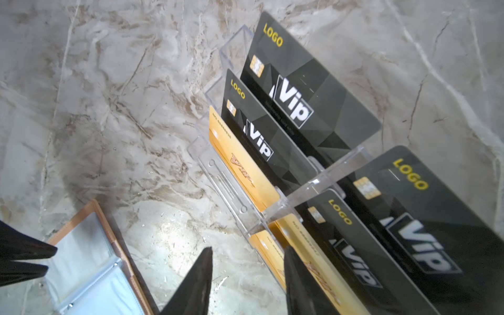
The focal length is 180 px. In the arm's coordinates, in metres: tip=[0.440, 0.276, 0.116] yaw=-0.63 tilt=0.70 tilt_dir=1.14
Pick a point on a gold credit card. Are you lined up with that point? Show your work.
Gold credit card: pixel (256, 185)
Going straight down, the gripper lands at: (260, 235)
Gap right in the image ≈ -0.002 m
Gap up in the image ≈ 0.038 m
Image right, in the arm's axes = (cos(yaw), sin(yaw)) = (cos(-0.63), sin(-0.63)) = (0.808, -0.589)
Image up, in the arm's axes = (-sin(yaw), cos(yaw)) = (0.589, 0.808)
Move = gap right × image right + gap up × image up = -0.002 × (0.808, -0.589) + 0.038 × (0.589, 0.808) = (0.021, 0.032) m
Goal = tip + move = (0.440, 0.276) + (0.021, 0.032) = (0.461, 0.308) m
Distance to move = √(0.021² + 0.032²) = 0.038 m
Lined up (within 0.02 m)? 0.038 ≥ 0.02, so no
